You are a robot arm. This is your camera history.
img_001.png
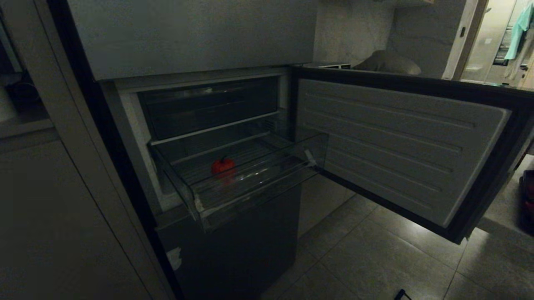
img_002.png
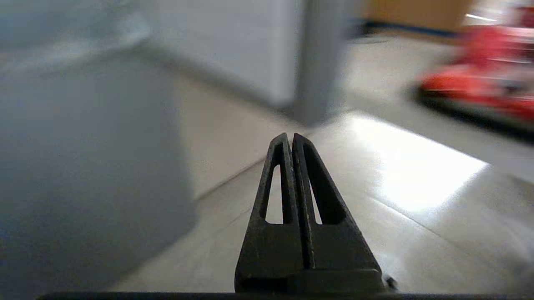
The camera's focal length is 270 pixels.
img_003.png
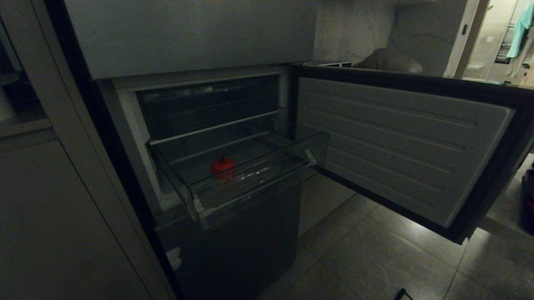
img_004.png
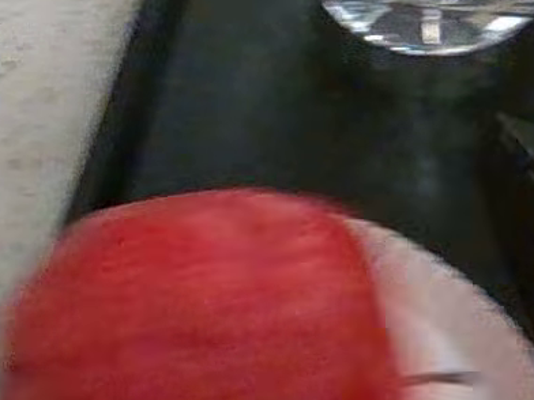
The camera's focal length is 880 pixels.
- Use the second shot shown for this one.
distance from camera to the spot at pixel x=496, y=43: 434 mm.
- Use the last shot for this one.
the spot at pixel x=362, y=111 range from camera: 252 mm.
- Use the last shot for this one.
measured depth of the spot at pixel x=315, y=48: 261 mm.
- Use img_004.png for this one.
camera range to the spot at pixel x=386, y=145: 247 mm.
